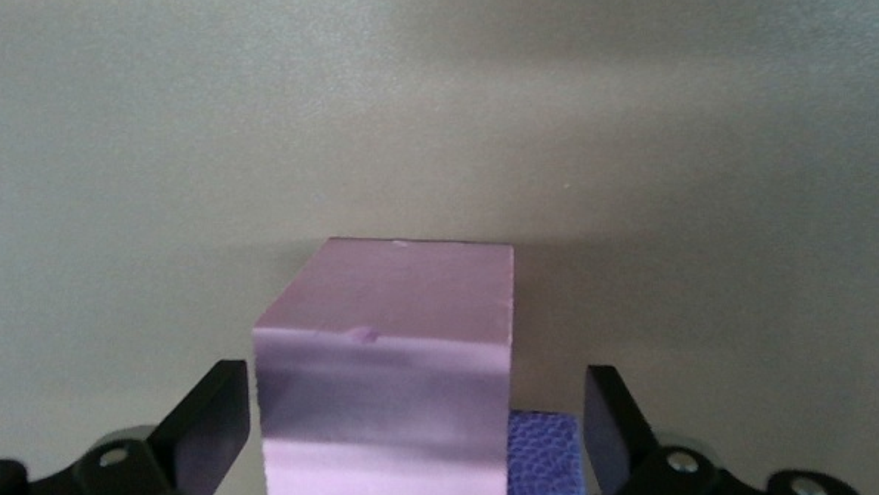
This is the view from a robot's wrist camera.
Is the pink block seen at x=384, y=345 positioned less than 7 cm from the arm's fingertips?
Yes.

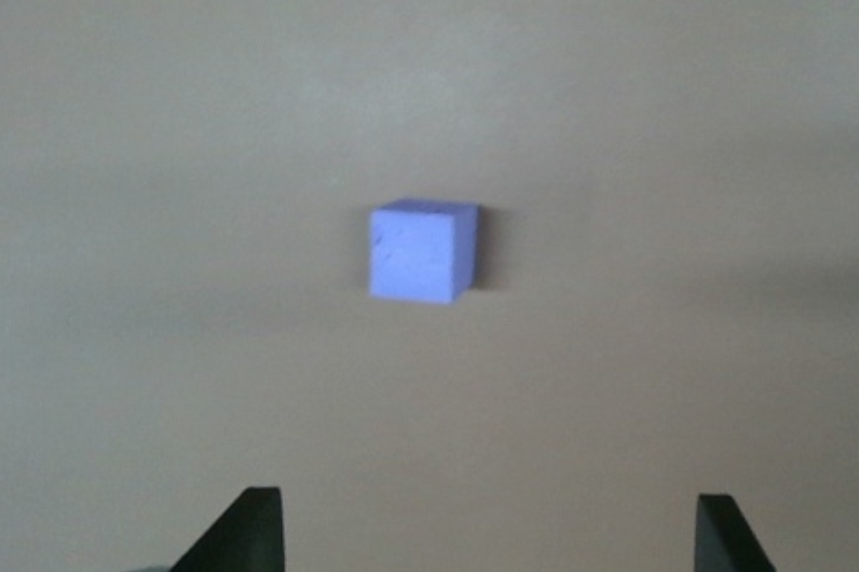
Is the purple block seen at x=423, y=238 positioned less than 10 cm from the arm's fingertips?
No.

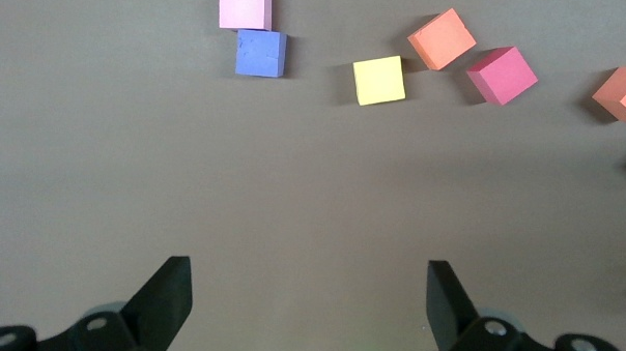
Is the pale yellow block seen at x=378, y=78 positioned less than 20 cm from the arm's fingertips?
No.

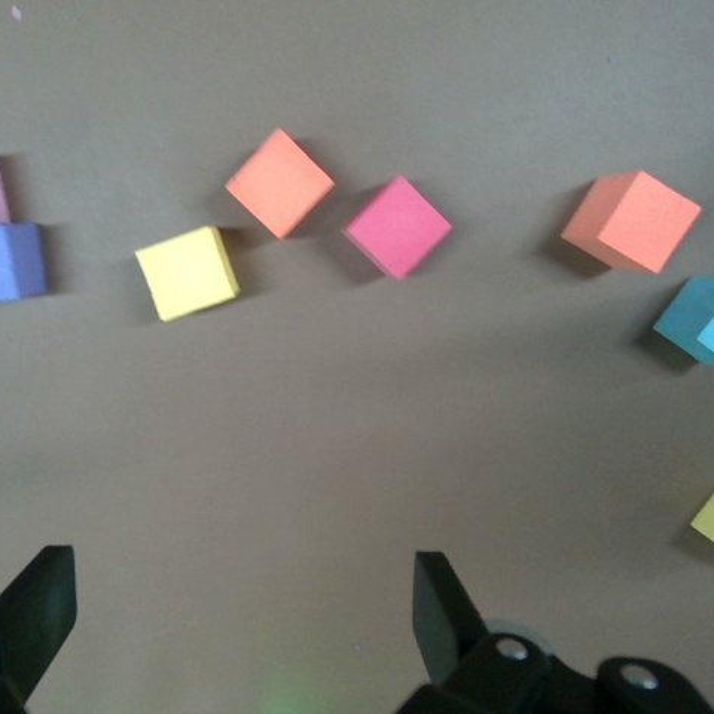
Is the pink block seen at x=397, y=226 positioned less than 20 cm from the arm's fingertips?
No.

